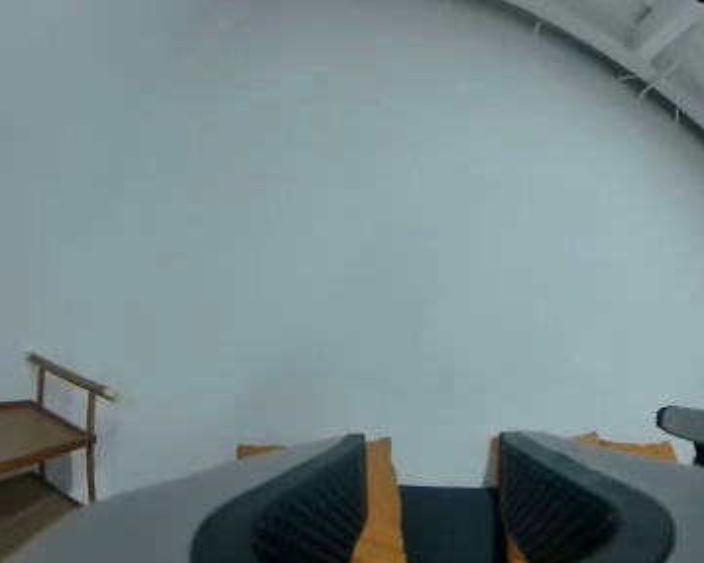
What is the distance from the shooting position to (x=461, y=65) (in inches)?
40.53

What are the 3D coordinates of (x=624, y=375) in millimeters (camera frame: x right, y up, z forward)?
(1017, -369, 785)

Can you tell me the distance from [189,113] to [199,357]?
810mm

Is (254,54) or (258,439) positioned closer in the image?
(258,439)

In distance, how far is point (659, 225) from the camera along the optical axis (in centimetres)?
90.1

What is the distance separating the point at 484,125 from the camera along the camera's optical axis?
973 mm

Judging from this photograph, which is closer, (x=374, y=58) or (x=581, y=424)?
(x=581, y=424)

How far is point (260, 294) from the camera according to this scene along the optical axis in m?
0.851

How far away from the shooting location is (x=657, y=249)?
0.880 meters

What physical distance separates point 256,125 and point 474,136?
2.514 ft

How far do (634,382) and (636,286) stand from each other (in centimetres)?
40.9

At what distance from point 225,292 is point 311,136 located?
555 mm

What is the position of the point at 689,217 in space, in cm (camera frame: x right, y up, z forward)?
(176.7, 38.1, 91.3)

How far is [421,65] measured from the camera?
102.3 cm

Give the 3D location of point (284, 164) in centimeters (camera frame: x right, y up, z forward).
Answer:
(-22.3, 36.5, 92.6)

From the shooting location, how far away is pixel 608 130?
990mm

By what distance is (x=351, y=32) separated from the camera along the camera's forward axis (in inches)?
41.46

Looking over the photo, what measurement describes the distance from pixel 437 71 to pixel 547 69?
0.619 metres

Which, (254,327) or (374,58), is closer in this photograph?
(254,327)

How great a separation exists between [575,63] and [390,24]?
3.300 feet

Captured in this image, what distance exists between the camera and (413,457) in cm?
76.0
